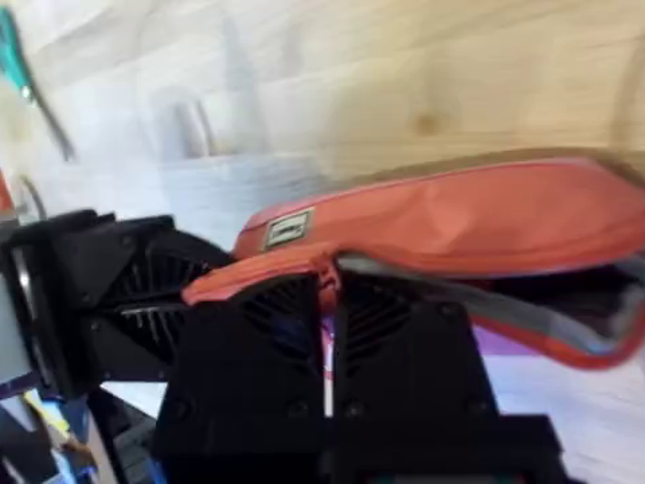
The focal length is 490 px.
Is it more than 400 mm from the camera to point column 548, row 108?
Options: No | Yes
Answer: No
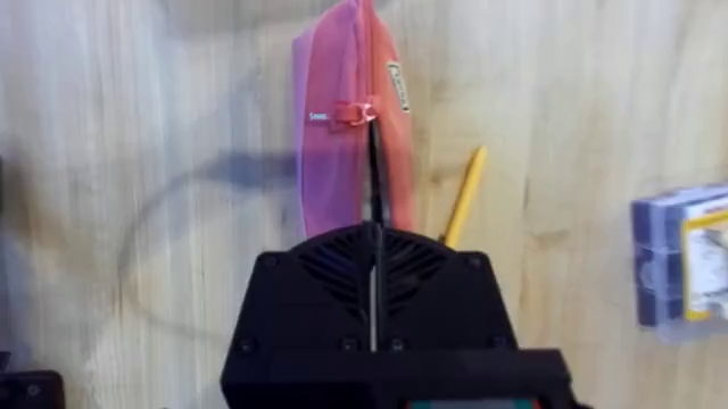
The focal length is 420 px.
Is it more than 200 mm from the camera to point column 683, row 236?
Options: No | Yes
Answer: Yes
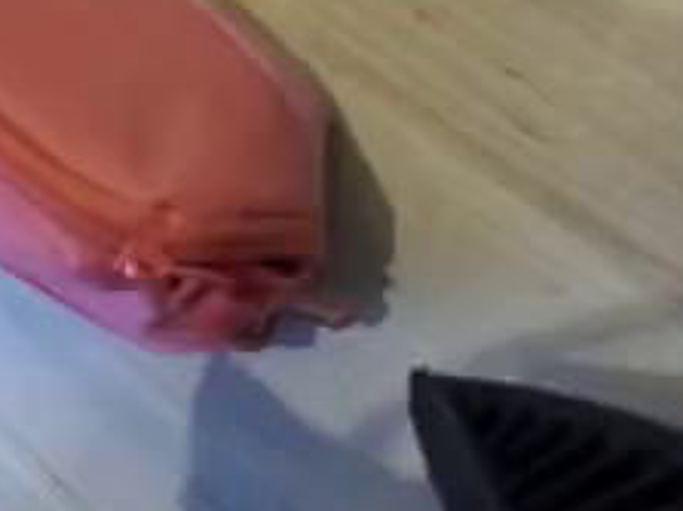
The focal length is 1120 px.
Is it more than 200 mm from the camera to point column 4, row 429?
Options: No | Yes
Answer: Yes
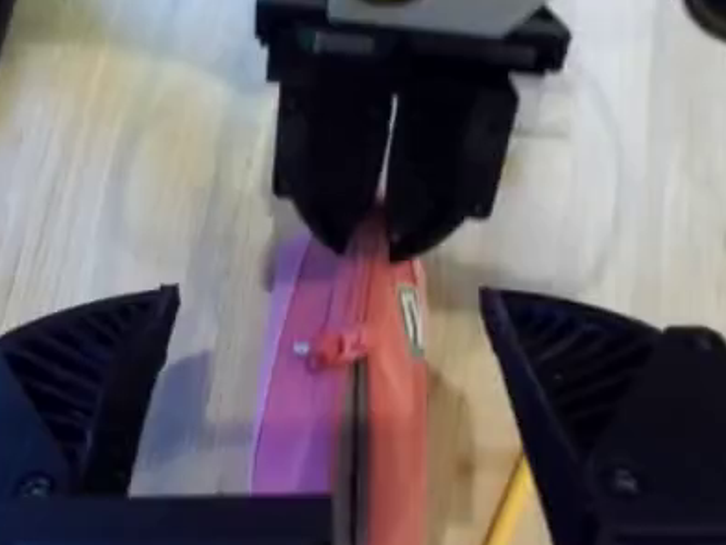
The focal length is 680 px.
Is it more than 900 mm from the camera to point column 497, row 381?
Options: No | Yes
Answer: No
